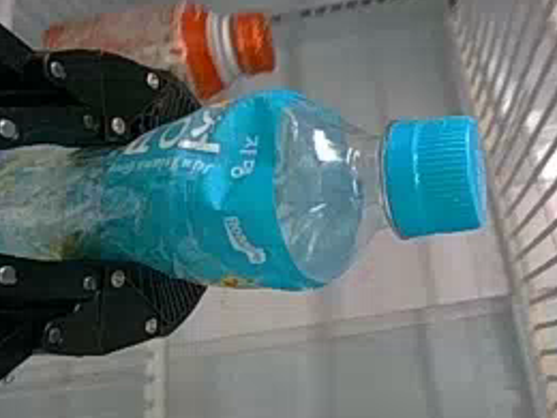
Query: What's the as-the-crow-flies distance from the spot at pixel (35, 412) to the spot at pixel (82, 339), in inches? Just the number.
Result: 13.3
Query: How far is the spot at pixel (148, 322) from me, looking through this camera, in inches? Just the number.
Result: 6.0
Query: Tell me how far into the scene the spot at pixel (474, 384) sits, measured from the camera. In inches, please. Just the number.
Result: 13.1
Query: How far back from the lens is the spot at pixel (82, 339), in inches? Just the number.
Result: 5.2
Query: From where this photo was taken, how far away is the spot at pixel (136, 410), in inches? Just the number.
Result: 15.2
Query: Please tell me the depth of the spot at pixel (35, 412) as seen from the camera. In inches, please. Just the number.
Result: 16.1
